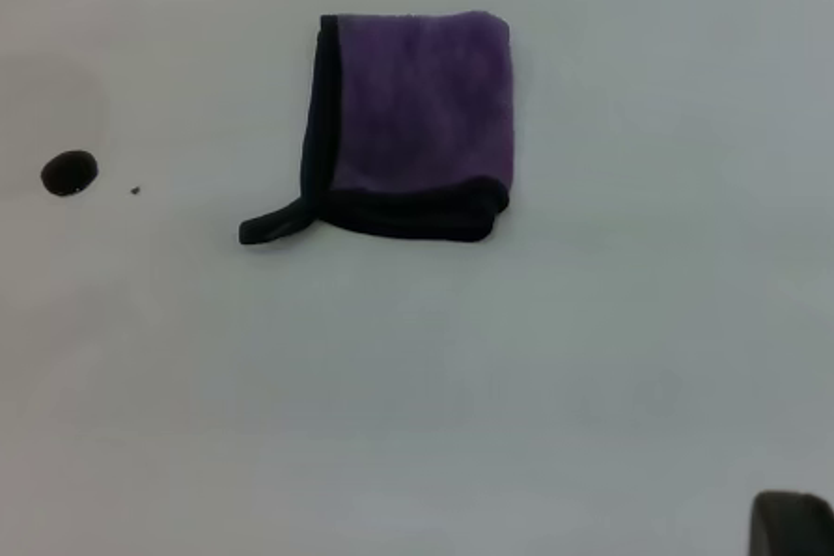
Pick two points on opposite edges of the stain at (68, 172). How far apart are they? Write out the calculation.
Real span ≈ 2.6 cm
Edges: (44, 181), (95, 164)
Span in pixels = √((95 − 44)² + (181 − 164)²) = 54 px
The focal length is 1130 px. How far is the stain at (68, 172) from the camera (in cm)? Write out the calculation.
Distance = focal length × real span / span in pixels = 1130 × 2.6 / 54 = 54.4 cm
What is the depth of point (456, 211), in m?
0.547
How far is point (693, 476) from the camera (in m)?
0.489
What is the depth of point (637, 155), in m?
0.576
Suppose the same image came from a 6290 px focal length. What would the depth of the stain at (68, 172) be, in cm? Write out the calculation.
Distance = focal length × real span / span in pixels = 6290 × 2.6 / 54 = 302.9 cm
